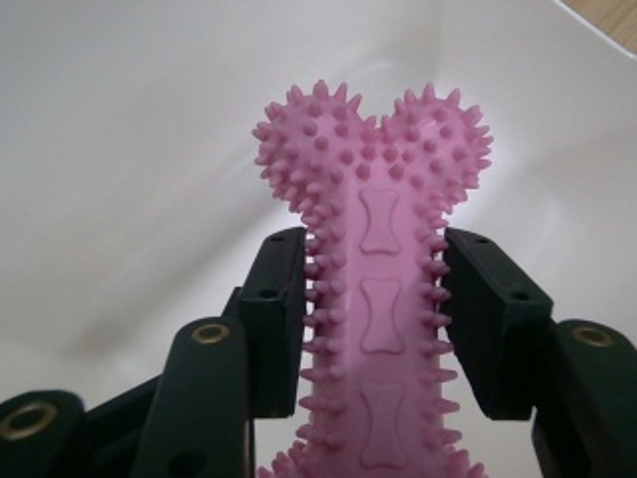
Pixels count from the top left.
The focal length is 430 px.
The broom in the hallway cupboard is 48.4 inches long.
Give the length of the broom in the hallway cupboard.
48.4 inches
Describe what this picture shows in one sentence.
A pink, spiky, bone-shaped toy is between the black jaws of a gripper, with a smooth white container behind it.
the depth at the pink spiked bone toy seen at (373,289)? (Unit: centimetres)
8.1 cm
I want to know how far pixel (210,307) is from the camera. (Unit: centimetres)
21.9 cm
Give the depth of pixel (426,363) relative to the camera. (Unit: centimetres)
7.7 cm
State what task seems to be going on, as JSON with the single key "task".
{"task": "gripping a pink spiky bone toy in a white container"}
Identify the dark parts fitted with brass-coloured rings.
They are the fingers of a gripper.
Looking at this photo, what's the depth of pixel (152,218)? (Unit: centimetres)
21.5 cm
